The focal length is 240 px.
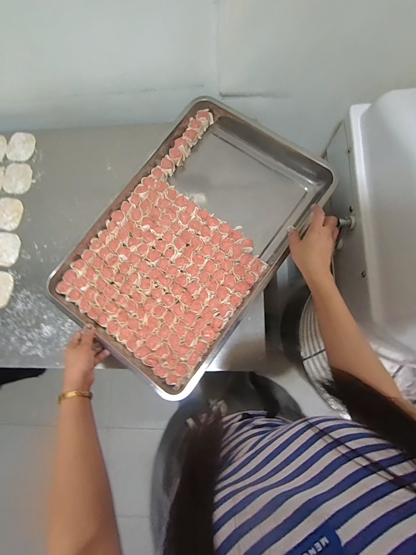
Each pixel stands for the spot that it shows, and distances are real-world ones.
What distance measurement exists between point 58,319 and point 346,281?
68.4 cm

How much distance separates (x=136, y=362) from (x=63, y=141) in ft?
2.030

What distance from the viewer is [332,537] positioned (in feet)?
0.498

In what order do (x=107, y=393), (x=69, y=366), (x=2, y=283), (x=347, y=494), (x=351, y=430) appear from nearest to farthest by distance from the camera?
(x=347, y=494) < (x=351, y=430) < (x=69, y=366) < (x=2, y=283) < (x=107, y=393)

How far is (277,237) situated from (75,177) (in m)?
0.534

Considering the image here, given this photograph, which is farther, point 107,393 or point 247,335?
point 107,393

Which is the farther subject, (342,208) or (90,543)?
(342,208)

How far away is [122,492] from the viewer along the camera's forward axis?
1081 millimetres

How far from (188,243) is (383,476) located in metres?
0.454

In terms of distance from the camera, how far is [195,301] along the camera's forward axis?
1.671 ft

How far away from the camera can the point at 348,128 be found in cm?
50.8

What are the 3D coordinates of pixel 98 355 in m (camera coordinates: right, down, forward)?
(-0.223, 0.160, 0.490)

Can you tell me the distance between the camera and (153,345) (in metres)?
0.498

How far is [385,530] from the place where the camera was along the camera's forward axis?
14.9cm

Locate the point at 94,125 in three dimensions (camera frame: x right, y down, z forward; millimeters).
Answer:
(-316, -421, 668)

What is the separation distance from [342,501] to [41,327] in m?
0.611

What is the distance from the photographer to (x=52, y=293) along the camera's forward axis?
51.7cm

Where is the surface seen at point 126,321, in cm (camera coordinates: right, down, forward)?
(-17.4, 9.4, 51.1)

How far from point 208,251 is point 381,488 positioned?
43.1 cm

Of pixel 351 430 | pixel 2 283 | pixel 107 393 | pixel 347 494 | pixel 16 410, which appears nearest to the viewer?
pixel 347 494

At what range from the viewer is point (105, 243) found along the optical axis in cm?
54.4

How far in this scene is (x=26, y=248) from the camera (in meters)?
0.585

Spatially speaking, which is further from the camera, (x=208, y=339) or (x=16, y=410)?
(x=16, y=410)
